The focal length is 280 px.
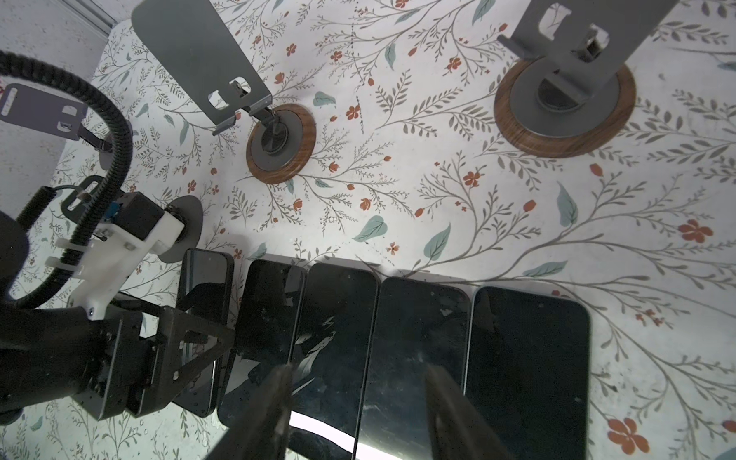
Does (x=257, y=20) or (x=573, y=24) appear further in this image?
(x=257, y=20)

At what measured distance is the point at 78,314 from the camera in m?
0.186

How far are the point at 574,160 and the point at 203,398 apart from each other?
1.254 feet

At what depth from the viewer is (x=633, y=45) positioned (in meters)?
0.146

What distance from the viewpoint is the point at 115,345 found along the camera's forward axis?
18.1cm

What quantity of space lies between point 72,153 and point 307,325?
59.4cm

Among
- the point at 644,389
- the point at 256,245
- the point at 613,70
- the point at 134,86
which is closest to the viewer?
the point at 613,70

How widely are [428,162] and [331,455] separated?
0.241 metres

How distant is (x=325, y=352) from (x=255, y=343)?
0.250 ft

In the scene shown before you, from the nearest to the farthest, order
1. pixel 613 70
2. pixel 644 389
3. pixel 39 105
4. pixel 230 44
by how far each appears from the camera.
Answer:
pixel 613 70 → pixel 644 389 → pixel 230 44 → pixel 39 105

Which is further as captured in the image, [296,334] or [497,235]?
[296,334]

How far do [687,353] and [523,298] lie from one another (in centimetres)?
8.9

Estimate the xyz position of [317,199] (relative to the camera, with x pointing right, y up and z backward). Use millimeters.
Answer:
(-53, 30, -287)

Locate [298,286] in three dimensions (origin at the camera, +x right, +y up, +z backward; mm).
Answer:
(-66, -49, -260)

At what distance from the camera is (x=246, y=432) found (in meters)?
0.064

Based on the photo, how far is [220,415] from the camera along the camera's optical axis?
0.261 m

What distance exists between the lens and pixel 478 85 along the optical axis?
0.256 m

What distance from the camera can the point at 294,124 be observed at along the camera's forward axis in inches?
12.09

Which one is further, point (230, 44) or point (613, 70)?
point (230, 44)

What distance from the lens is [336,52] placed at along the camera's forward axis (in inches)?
12.74

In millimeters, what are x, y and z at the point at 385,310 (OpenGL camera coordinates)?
(14, -61, -229)

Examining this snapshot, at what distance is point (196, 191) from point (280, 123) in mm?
147

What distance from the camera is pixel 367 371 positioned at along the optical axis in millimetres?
224
